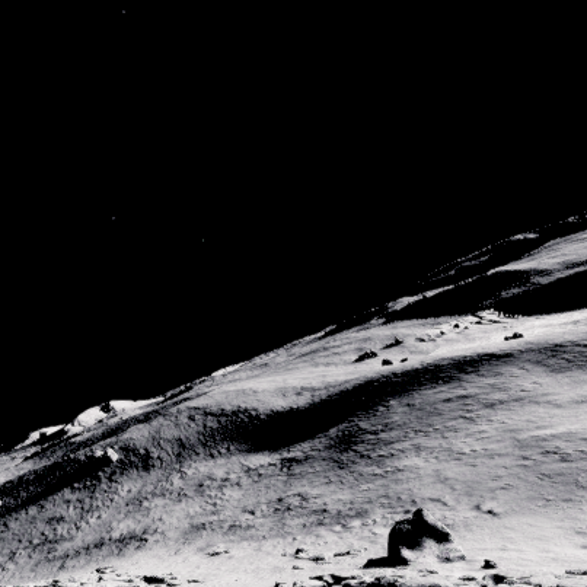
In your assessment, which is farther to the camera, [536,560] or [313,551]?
[313,551]

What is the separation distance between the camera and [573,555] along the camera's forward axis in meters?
18.6

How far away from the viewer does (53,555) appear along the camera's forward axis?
54237 millimetres

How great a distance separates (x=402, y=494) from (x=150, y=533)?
31.9 meters

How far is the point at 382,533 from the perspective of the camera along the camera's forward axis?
2816cm

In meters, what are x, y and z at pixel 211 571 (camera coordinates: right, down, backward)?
(-4.90, 16.72, -25.92)

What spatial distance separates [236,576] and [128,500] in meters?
53.3

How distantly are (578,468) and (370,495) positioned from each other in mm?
14890

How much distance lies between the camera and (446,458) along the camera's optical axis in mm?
39488

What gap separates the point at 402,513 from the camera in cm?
3081

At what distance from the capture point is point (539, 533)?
884 inches

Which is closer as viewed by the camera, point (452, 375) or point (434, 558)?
point (434, 558)

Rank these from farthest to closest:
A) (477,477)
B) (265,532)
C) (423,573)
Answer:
1. (265,532)
2. (477,477)
3. (423,573)

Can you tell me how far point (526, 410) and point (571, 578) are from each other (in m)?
36.8

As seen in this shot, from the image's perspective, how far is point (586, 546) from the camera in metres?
19.7

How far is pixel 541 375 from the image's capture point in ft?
195

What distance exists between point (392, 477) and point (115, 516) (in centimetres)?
4410

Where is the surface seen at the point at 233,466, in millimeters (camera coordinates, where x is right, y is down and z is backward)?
(-9642, 27913, -70660)

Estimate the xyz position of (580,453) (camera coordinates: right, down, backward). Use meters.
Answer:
(18.36, 10.67, -30.95)

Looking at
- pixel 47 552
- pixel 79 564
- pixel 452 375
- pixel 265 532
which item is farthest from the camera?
pixel 452 375

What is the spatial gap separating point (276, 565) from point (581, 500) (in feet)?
54.8

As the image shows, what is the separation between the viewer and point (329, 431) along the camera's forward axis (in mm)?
69549

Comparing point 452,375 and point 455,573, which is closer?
point 455,573
